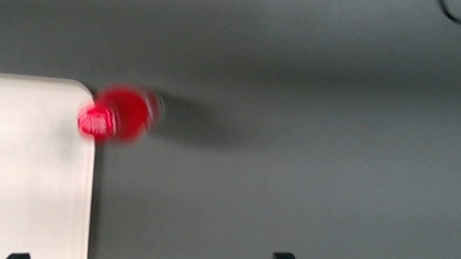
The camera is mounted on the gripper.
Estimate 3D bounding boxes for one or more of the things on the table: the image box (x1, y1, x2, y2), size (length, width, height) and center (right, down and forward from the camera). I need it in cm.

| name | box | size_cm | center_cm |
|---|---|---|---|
| red bottle | [78, 85, 163, 143] | [5.1, 4.3, 16.5] | [-9.1, -1.9, 37.6] |

